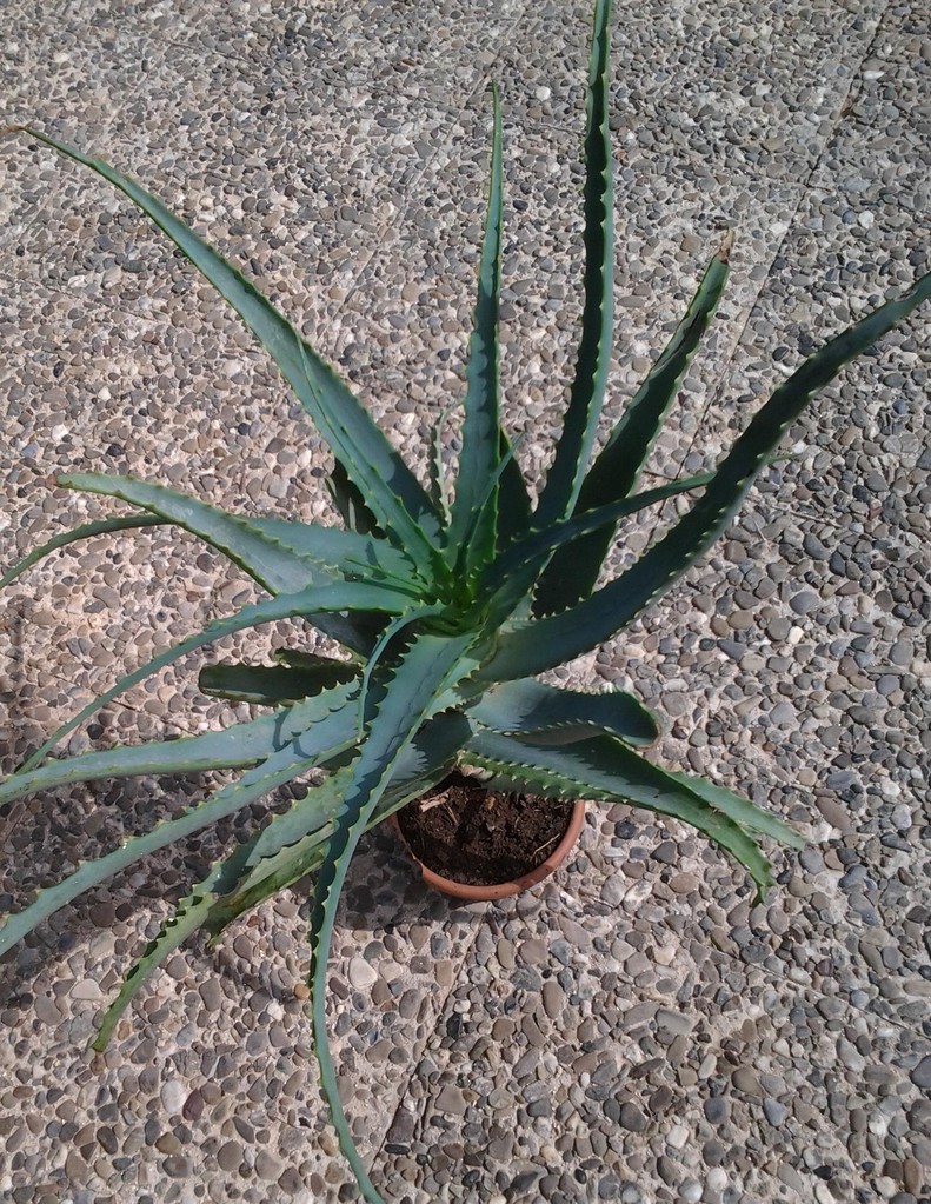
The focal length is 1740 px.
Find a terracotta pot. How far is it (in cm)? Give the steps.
Location: (511, 885)
Opposite edges: (426, 883), (571, 849)
Apparent size = sqrt((571 - 426)^2 + (883 - 849)^2) = 149 px
True size ≈ 14.8 cm
Distance = focal length * true size / apparent size = 1740 * 14.8 / 149 = 172.8 cm
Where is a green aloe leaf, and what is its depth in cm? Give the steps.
Location: (481, 387)
Opposite edges: (467, 569), (497, 88)
Apparent size = sqrt((497 - 467)^2 + (569 - 88)^2) = 482 px
True size ≈ 39.3 cm
Distance = focal length * true size / apparent size = 1740 * 39.3 / 482 = 141.9 cm
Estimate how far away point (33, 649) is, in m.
2.004
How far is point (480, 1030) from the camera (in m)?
1.712
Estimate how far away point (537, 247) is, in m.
2.273
